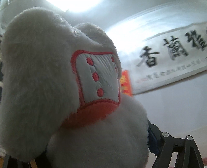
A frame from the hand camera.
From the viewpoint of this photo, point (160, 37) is 95.0 centimetres away.
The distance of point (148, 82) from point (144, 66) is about 26.0 centimetres.
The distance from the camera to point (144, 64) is 102.7 centimetres.
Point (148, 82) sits 91.5 centimetres from the camera.
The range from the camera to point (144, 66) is 101.2 centimetres.
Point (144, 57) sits 105.3 centimetres from the camera.
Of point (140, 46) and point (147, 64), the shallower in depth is point (147, 64).
